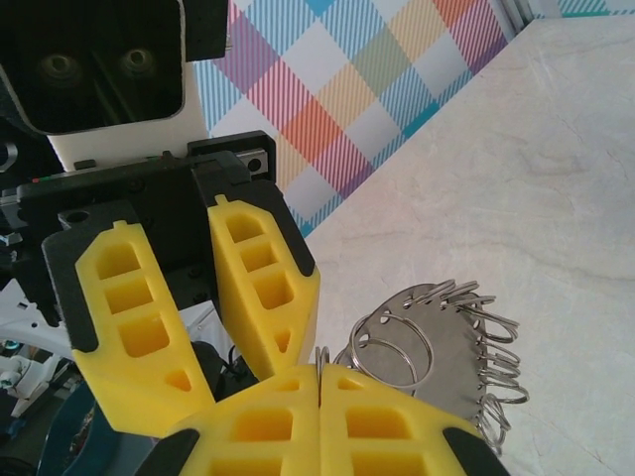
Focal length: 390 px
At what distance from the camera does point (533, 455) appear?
Its depth is about 306 mm.
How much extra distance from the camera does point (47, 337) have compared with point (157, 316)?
Roughly 295 mm farther from the camera.
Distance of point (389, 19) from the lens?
669 mm or so.
